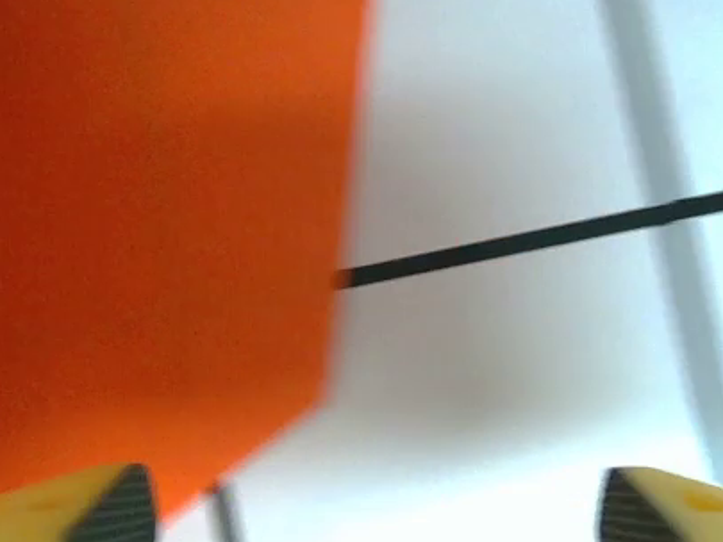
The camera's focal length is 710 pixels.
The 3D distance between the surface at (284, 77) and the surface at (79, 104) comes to 1.8 in.
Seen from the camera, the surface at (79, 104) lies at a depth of 5.9 in.
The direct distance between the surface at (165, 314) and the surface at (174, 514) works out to 1.6 in.
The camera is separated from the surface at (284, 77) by 5.7 in.
